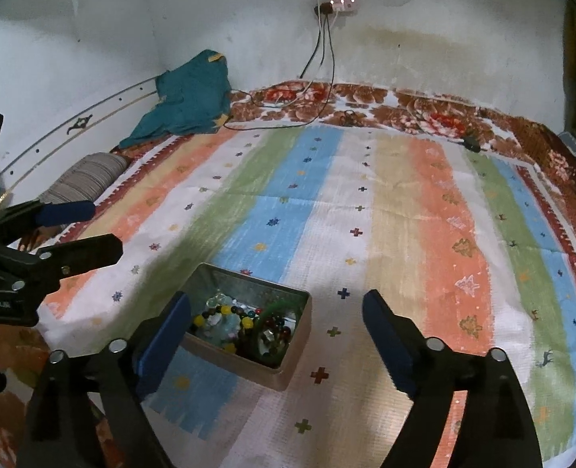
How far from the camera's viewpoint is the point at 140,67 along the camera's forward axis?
35.27 inches

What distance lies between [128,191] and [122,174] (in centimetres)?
15.5

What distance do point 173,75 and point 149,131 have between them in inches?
17.44

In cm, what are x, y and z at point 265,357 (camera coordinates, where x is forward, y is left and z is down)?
(25.0, 2.4, 13.7)

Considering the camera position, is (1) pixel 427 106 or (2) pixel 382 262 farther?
(1) pixel 427 106

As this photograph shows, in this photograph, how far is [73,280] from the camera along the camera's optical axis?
0.337 m

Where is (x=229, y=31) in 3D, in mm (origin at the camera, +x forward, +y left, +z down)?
(840, 264, -943)

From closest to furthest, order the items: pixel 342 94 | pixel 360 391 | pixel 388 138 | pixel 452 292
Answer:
pixel 360 391, pixel 452 292, pixel 388 138, pixel 342 94

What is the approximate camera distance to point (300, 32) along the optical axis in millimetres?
777

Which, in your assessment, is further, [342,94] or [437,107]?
[342,94]

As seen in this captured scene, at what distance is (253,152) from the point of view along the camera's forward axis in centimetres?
63.0

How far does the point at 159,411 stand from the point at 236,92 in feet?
3.921

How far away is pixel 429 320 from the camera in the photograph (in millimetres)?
261

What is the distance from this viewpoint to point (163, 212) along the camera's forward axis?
0.472 meters

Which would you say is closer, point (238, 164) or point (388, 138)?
point (238, 164)

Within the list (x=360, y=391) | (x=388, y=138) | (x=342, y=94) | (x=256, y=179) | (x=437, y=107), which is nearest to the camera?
(x=360, y=391)

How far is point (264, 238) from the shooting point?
397 mm

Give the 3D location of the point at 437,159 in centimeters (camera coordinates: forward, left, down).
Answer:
(54.0, -39.1, -19.4)

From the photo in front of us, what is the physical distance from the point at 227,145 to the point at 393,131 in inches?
20.26

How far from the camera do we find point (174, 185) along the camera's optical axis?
549 mm

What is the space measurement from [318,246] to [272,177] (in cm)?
22.6

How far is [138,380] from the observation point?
0.053 meters

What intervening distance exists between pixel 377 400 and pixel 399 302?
13.0 centimetres
